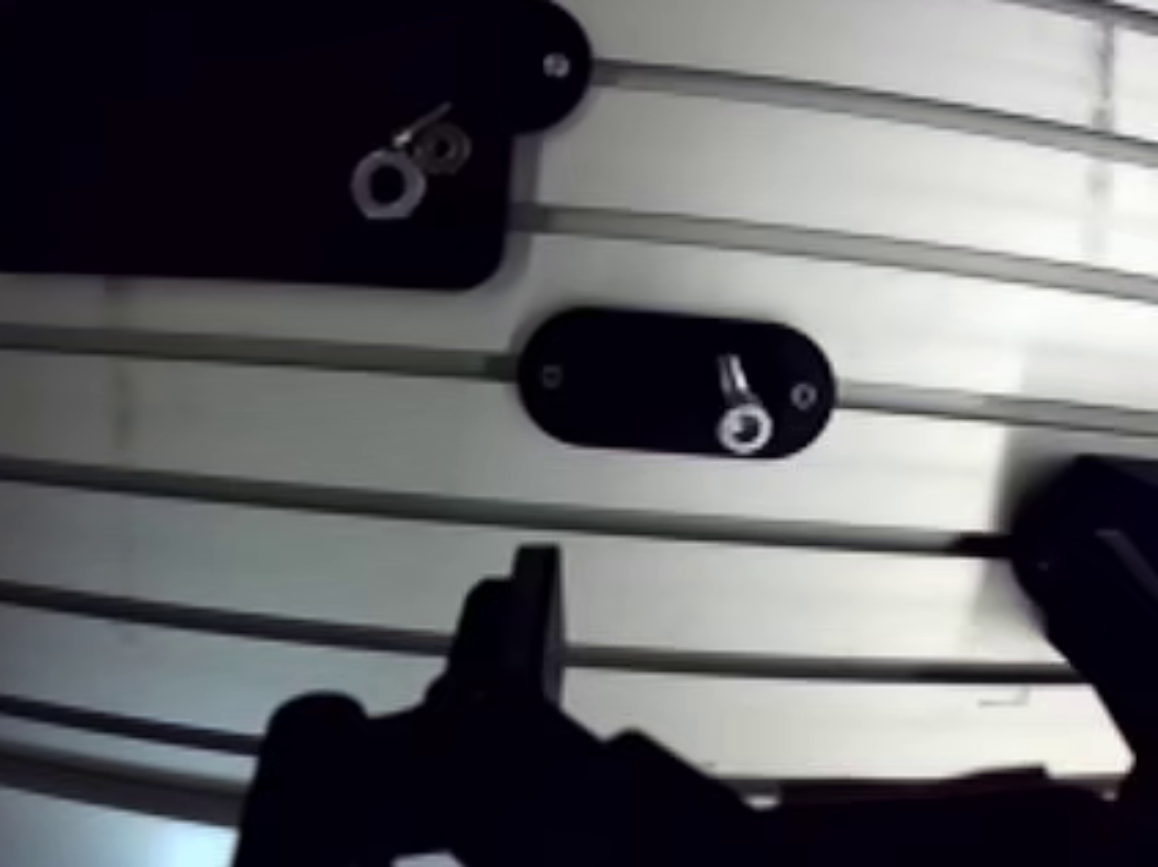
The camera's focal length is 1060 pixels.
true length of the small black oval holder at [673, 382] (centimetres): 10.7
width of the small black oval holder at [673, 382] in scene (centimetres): 4.4
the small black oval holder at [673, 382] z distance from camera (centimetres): 34.0
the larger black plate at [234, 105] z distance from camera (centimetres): 32.0
